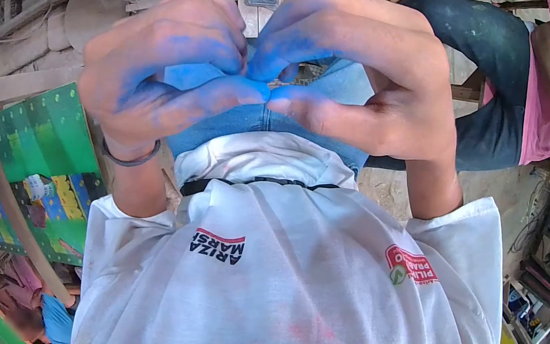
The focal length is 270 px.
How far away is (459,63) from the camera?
90.5 cm

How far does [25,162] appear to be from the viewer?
14.27 inches

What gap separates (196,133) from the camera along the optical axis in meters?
0.45

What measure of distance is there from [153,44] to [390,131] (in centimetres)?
10.0

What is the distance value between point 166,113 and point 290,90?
5.6 cm

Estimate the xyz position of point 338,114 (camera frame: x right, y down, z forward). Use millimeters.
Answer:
(26, -23, 106)

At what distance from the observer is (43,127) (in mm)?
339

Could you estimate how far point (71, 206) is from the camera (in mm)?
404

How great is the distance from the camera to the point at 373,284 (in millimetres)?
193

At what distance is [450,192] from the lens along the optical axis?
0.22 metres

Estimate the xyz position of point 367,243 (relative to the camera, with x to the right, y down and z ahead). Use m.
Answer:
(0.091, 0.071, 0.244)

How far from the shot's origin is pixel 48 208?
405 millimetres

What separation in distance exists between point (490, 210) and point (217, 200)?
12.56 inches

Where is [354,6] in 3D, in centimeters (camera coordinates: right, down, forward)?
(3.3, -6.3, 8.6)

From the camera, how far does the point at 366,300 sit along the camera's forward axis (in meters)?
0.18
